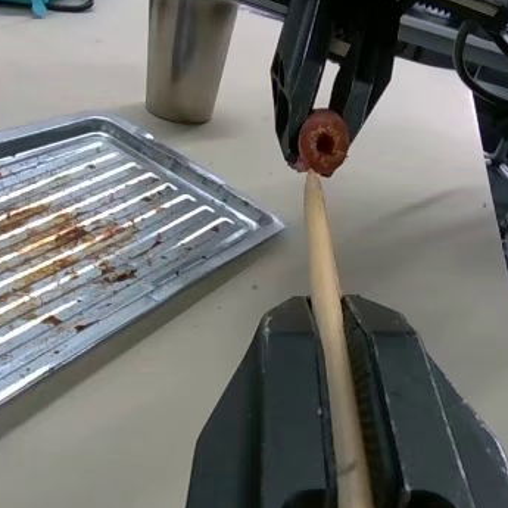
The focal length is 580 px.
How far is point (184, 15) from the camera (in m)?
0.364
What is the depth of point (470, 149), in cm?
51.3
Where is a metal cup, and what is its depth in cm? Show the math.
Position in the image: (184, 46)
Endpoints: (147, 46), (228, 48)
Span in pixels = √((228 - 147)² + (48 - 46)²) = 81 px
Actual span ≈ 5.4 cm
Distance = focal length × actual span / span in pixels = 580 × 5.4 / 81 = 38.7 cm
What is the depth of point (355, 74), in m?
0.260
